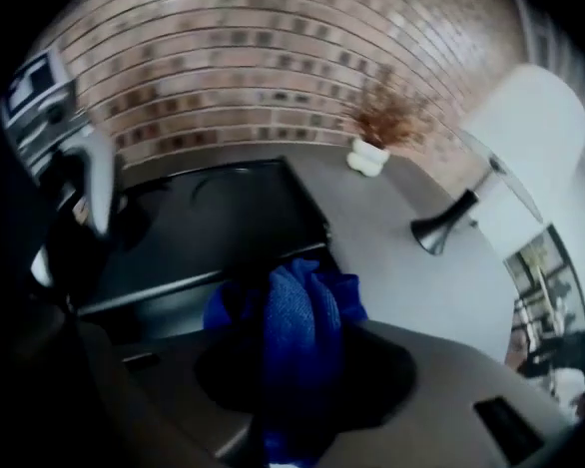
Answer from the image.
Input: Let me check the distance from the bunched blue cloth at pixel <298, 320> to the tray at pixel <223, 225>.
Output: roughly 10 cm
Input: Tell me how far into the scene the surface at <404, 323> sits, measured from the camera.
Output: roughly 15 cm
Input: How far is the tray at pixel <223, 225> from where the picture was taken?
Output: roughly 12 cm
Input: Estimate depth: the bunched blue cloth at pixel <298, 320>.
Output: roughly 7 cm
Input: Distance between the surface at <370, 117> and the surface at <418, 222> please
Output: roughly 26 cm
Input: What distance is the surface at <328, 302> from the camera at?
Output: roughly 8 cm
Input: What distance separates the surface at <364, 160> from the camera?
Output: roughly 34 cm
